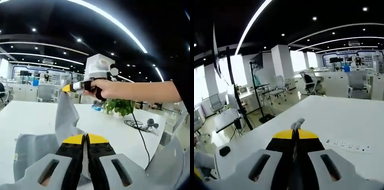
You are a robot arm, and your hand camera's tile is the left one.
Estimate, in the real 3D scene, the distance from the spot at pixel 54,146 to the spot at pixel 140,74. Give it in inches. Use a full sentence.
The segment joining the spot at pixel 54,146 and the spot at pixel 140,74 has a length of 232.2 inches.
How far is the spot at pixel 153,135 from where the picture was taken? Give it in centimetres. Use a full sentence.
The estimated depth of the spot at pixel 153,135 from the camera is 56.0 centimetres.
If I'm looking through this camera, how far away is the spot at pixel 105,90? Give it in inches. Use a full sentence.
The spot at pixel 105,90 has a depth from the camera of 10.3 inches.
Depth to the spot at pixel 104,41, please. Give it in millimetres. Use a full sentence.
In this image, the depth of the spot at pixel 104,41 is roughly 2836 millimetres.
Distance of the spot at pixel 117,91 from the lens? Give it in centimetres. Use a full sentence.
The spot at pixel 117,91 lies at roughly 24.2 centimetres from the camera.
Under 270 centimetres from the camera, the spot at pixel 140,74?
No
